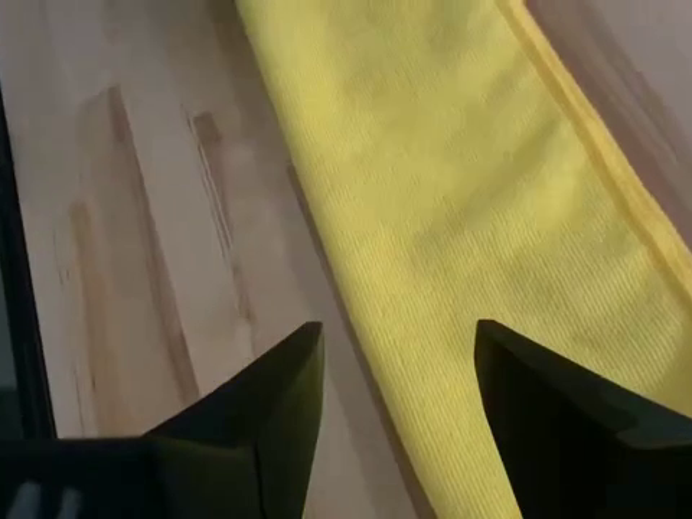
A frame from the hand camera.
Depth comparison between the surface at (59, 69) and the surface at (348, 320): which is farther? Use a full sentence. Given the surface at (59, 69) and the surface at (348, 320), the farther one from the lens is the surface at (59, 69).
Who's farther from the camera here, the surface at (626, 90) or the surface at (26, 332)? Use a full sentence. From the camera's viewpoint, the farther of the surface at (626, 90) and the surface at (26, 332) is the surface at (26, 332).
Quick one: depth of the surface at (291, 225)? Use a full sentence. The distance between the lens and the surface at (291, 225) is 10.3 in.
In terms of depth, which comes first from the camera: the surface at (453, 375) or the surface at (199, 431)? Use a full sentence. Of the two, the surface at (453, 375) and the surface at (199, 431), the one nearest the camera is the surface at (199, 431).
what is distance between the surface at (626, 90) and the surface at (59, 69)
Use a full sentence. distance from the surface at (626, 90) to the surface at (59, 69) is roughly 14.6 in
